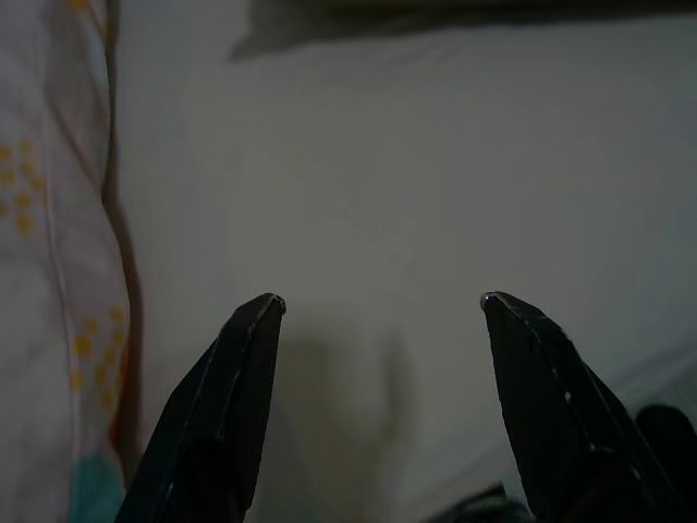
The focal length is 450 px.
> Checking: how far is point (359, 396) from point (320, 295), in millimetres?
63
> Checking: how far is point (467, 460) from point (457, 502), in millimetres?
25
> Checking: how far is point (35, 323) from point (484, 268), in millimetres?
239
